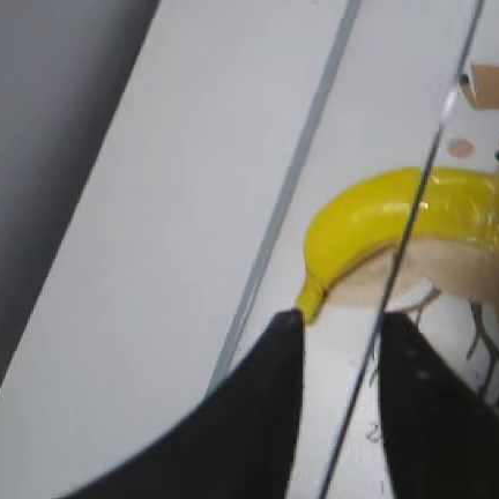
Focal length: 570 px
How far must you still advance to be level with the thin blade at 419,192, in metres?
0.164
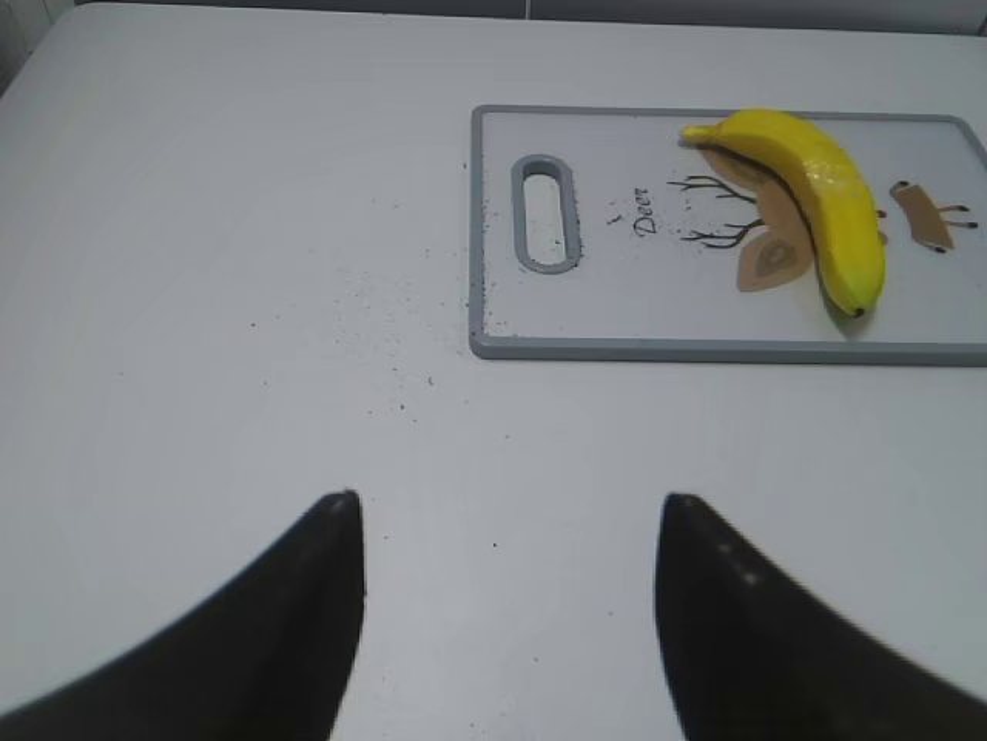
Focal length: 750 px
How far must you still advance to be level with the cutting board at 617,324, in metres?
0.302
